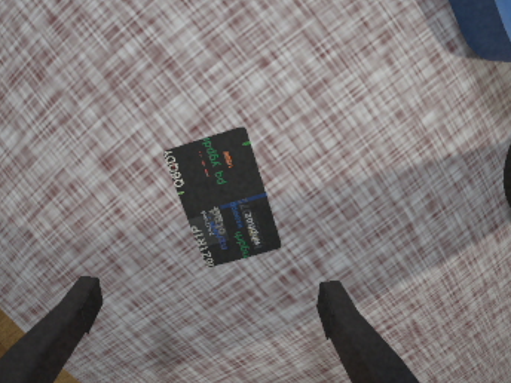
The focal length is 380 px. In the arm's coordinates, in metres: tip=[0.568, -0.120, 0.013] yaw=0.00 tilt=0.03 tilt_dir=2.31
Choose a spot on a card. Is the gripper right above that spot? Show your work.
Card: pixel (223, 196)
Where the gripper would land: (218, 218)
Gap right in the picture ≈ 0.003 m
Gap up in the picture ≈ 0.015 m
Picture right, in the arm's axes = (cos(yaw), sin(yaw)) = (cos(0.00), sin(0.00)) = (1.000, 0.000)
Picture up, in the arm's axes = (-sin(yaw), cos(yaw)) = (0.000, 1.000)
Move = gap right × picture right + gap up × picture up = 0.003 × (1.000, 0.000) + 0.015 × (0.000, 1.000) = (0.003, 0.015) m
New position = tip + move = (0.568, -0.120) + (0.003, 0.015) = (0.571, -0.105) m
Distance to move = √(0.003² + 0.015²) = 0.015 m
Lined up (within 0.02 m)? 0.015 < 0.02, so yes
